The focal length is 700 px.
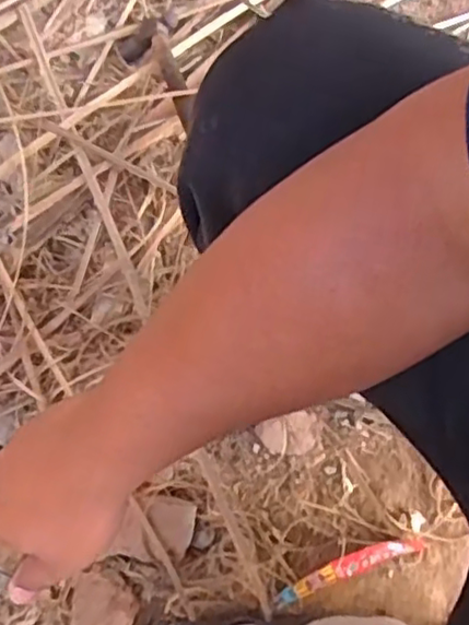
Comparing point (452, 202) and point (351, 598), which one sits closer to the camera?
point (452, 202)

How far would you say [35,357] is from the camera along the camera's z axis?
28.29 inches

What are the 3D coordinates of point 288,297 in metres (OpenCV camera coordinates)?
(0.021, -0.007, 0.277)

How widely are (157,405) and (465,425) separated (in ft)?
0.523

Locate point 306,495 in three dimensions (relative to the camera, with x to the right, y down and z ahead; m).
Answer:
(0.072, 0.181, 0.717)

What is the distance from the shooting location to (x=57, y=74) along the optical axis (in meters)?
0.791

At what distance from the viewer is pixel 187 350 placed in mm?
309

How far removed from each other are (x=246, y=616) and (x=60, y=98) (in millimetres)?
570

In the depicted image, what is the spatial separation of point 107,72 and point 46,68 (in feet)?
0.229

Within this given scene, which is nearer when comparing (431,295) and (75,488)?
(431,295)

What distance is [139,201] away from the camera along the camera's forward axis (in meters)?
0.745

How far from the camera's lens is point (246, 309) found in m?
0.287

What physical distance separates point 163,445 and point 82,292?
0.404 metres

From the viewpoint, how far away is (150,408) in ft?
1.097

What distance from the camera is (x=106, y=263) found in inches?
29.41

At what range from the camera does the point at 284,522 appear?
0.713m

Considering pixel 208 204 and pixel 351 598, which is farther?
pixel 351 598

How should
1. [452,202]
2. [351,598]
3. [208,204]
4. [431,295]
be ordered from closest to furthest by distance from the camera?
[452,202], [431,295], [208,204], [351,598]

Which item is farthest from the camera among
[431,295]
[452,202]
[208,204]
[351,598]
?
[351,598]

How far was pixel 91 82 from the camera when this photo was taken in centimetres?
78.2

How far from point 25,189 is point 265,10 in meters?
0.343

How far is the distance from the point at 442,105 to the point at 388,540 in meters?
0.542

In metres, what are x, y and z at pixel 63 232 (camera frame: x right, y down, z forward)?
(-0.185, -0.088, 0.747)
